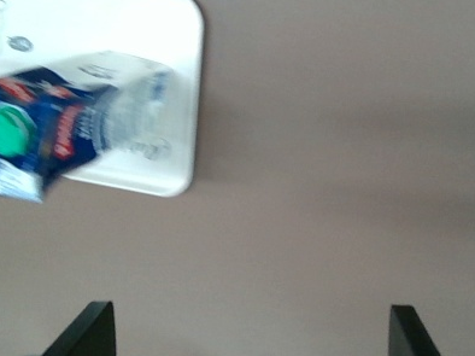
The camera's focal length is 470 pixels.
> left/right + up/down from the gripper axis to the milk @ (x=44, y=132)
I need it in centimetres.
15.2 centimetres left; 5.2 centimetres up
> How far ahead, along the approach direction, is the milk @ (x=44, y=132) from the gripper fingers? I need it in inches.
6.2 inches
